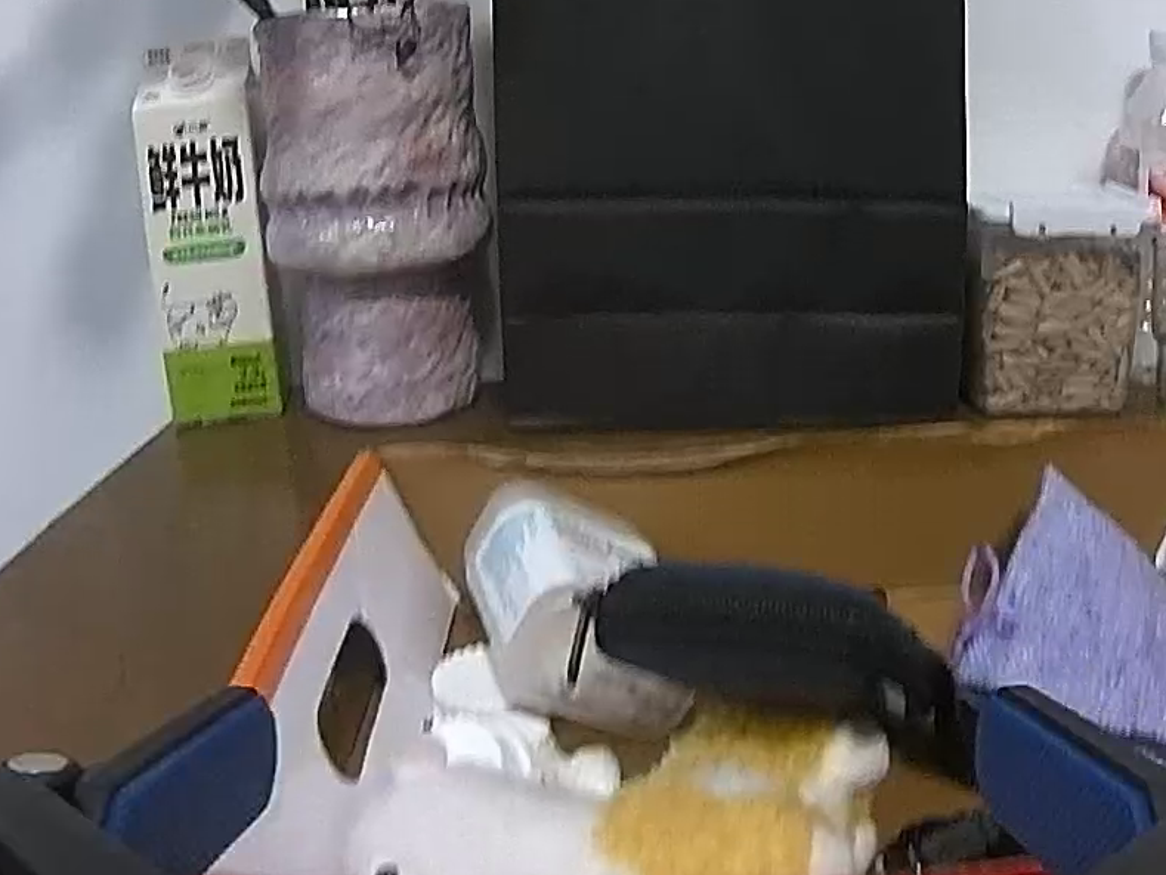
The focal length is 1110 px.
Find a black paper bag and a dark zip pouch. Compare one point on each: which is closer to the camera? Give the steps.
Black paper bag: at (727, 130), depth: about 58.7 cm
Dark zip pouch: at (757, 633), depth: about 25.0 cm
Compare the depths: 25.0 < 58.7
Answer: dark zip pouch
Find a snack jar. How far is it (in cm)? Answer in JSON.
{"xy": [1060, 322], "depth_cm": 60.8}
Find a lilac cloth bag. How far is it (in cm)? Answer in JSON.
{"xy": [1089, 633], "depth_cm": 28.9}
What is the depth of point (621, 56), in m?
0.580
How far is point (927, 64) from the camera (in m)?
0.558
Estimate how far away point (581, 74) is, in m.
0.584
